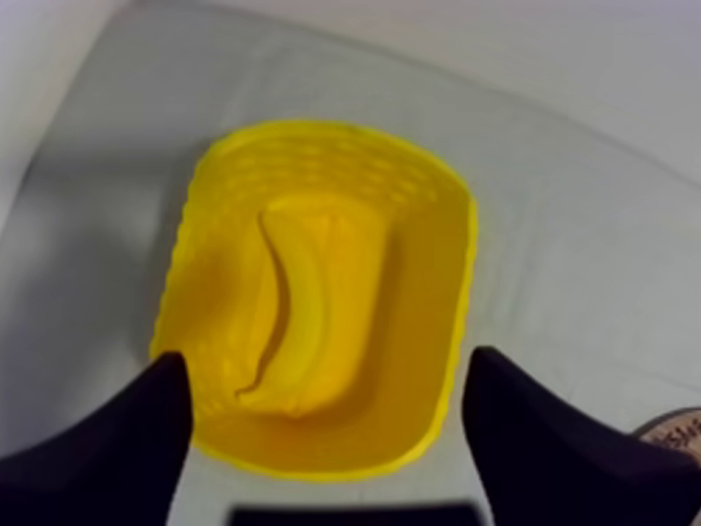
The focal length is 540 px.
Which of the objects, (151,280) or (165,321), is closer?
(165,321)

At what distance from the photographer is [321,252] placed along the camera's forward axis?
1.445ft

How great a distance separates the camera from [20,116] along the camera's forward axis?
0.416 m

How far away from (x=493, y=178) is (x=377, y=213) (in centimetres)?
12.0

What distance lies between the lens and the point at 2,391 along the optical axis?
404 mm

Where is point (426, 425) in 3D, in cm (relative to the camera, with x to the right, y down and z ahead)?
(4.8, 10.2, 32.6)

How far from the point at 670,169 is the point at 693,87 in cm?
12.4

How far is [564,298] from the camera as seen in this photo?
46.6cm

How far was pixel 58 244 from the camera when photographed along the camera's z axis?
17.13 inches

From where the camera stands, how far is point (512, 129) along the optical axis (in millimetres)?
496

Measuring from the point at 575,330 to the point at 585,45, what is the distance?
0.834ft

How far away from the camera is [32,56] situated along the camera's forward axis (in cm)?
40.2

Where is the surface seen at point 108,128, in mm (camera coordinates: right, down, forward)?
(-226, -128, 462)

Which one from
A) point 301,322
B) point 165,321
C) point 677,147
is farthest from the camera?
point 677,147

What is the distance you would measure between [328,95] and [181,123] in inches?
5.43

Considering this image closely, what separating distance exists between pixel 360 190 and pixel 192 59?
21.7 cm

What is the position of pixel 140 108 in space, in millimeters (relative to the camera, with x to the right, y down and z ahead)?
(-196, -147, 468)

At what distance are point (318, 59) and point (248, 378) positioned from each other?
30.1 cm

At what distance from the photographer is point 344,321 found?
43.3 centimetres

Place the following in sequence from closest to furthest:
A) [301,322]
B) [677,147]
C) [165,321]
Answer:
[165,321]
[301,322]
[677,147]

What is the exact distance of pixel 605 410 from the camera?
0.448 m
